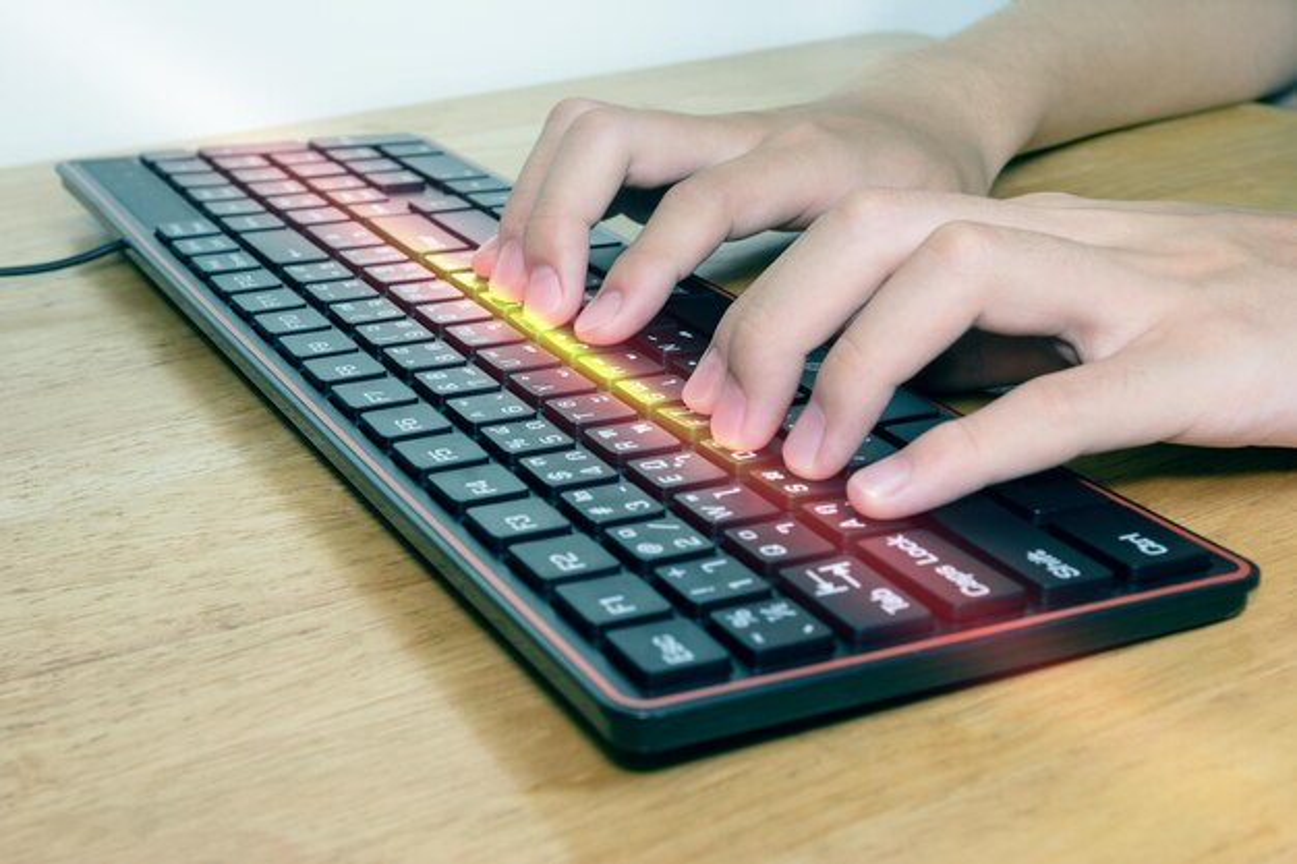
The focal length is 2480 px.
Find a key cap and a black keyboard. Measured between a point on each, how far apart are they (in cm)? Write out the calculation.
Key cap: at (1026, 552), depth ≈ 50.9 cm
Black keyboard: at (616, 458), depth ≈ 54.7 cm
Gap in the image plane ≈ 8.7 cm
Depth gap = 54.7 - 50.9 = 3.8 cm
Total distance = √(gap in the image plane² + depth gap²) = √(8.7² + 3.8²) = 9.5 cm
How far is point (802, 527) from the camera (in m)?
0.52
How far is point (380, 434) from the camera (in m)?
0.57
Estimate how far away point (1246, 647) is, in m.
0.51
